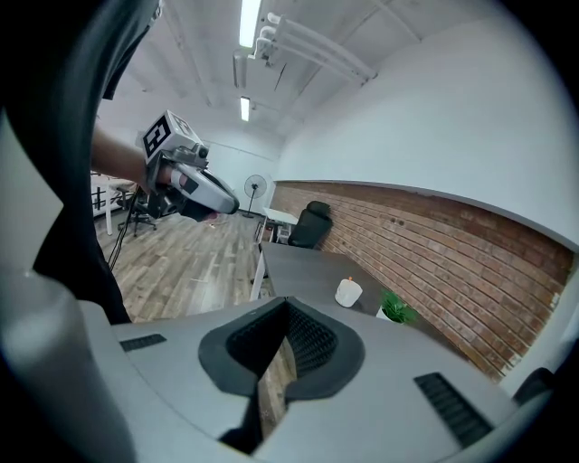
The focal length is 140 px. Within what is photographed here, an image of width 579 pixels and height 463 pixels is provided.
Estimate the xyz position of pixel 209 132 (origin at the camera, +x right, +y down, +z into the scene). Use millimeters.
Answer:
(-2528, -3098, 3353)

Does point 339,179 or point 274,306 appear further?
point 339,179

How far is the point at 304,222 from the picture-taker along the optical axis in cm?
177.5

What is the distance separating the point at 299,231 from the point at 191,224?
7.158 ft

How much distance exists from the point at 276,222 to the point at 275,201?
2.521m

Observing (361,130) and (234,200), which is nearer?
(234,200)

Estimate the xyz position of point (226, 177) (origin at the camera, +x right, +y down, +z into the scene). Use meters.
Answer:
(-2.013, -1.698, 3.934)

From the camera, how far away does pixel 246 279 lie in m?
1.570

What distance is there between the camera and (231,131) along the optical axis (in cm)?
352.6

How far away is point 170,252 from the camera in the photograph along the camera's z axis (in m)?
1.428

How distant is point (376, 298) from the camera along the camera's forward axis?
644 mm

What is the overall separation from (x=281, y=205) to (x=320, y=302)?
10.247ft

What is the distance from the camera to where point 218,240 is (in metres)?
2.229

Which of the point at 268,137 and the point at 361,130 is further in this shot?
the point at 268,137

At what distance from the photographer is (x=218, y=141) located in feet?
11.562

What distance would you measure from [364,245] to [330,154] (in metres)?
1.191

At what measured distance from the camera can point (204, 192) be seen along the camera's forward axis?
15.9 centimetres

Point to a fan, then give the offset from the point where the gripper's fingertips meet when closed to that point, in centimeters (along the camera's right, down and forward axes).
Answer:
(255, 185), offset (-107.5, -147.4, 397.3)
